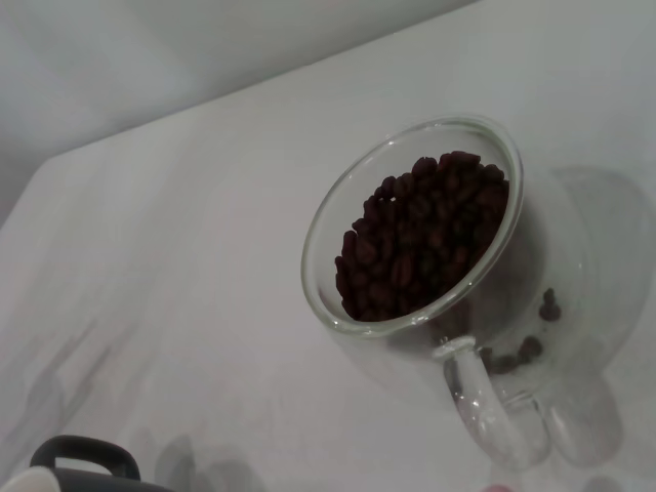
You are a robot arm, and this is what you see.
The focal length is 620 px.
the spot at column 141, row 247 observed depth ... 52.1cm.
the spot at column 408, row 459 distance to camera ... 25.6cm.
the spot at column 147, row 96 compared to the spot at column 285, row 447, nearer ... The spot at column 285, row 447.
depth of the spot at column 287, row 327 ... 34.8cm.
nearer item, the spot at column 362, row 323 vs the spot at column 411, row 436 ... The spot at column 362, row 323.
straight-line distance the spot at column 141, row 247 to the spot at column 285, row 447 ... 27.6cm.
